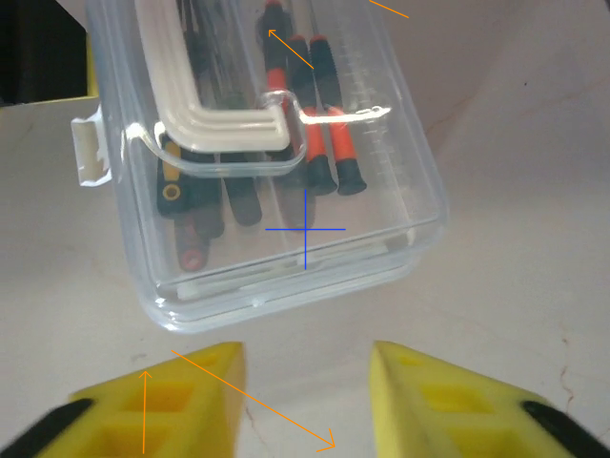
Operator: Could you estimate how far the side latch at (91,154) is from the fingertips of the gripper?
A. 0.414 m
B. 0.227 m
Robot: B
